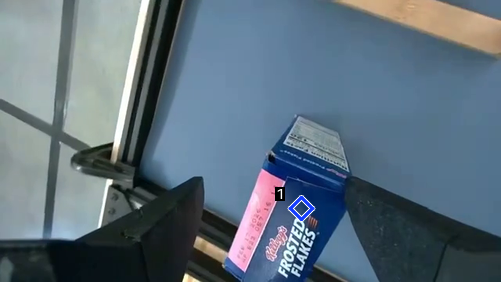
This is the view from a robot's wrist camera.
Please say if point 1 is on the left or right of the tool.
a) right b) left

a)

